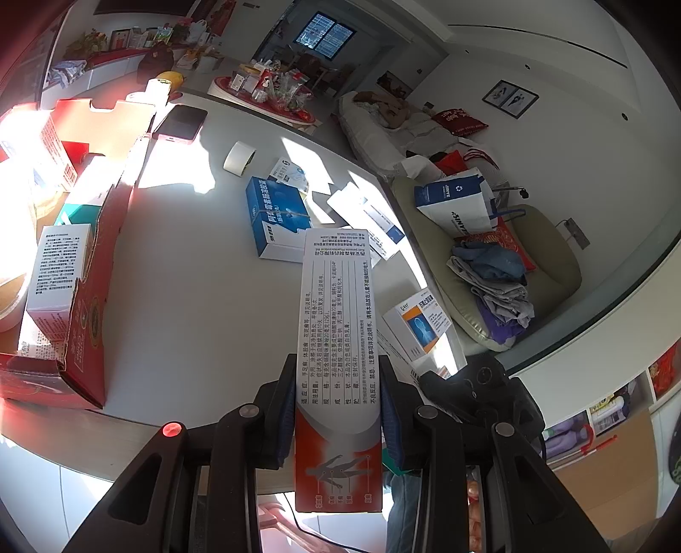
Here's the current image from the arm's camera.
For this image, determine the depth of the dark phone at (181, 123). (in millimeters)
It's 315 mm away.
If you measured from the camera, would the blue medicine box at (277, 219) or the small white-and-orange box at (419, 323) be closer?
I'd say the blue medicine box.
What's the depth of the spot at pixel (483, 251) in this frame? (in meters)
The depth is 0.806 m.
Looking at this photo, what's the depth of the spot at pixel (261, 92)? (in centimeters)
The camera is 110.0 cm from the spot at pixel (261, 92).
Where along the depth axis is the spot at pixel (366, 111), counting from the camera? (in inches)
That's 102.7 in.
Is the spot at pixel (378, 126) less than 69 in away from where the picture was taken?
No.
